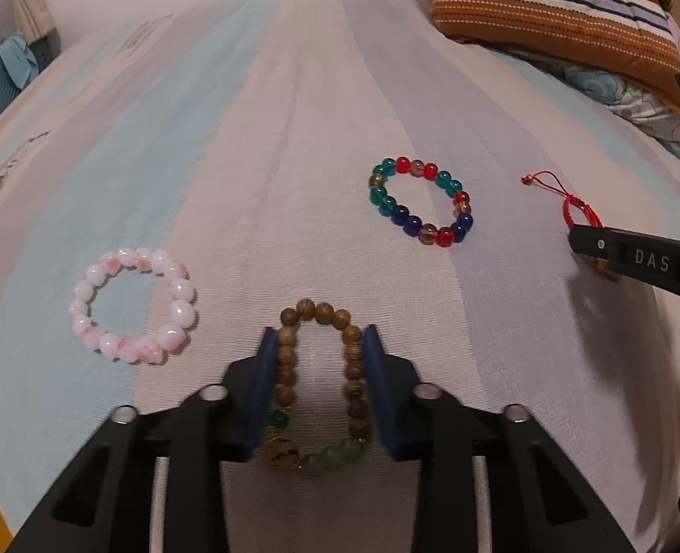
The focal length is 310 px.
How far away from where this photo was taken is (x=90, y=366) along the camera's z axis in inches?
4.14

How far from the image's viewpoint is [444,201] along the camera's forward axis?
17.1cm

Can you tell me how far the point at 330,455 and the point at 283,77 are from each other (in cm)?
34.2

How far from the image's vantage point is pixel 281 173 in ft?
0.591

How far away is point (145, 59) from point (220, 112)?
0.399 m

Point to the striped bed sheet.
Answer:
(272, 162)

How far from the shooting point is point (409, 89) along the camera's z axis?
27.1cm

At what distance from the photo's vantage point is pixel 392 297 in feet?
0.446

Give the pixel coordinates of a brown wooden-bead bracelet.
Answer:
(353, 359)

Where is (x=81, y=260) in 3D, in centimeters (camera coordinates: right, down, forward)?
(-15.8, -0.8, 13.7)

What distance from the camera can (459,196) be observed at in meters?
0.169

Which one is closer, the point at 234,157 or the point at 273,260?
the point at 273,260

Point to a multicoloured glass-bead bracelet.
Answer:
(401, 214)

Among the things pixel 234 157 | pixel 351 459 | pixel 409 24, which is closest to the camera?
pixel 351 459

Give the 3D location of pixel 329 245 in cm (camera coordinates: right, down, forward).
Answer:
(-0.5, -1.5, 14.9)

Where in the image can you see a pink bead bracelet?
(180,310)

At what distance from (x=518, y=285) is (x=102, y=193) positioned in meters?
0.283

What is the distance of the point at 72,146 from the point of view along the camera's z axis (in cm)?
21.9

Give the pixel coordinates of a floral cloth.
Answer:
(619,92)

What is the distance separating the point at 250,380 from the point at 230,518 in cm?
6.2

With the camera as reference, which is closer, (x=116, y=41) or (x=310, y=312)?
(x=310, y=312)

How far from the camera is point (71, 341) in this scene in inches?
4.34
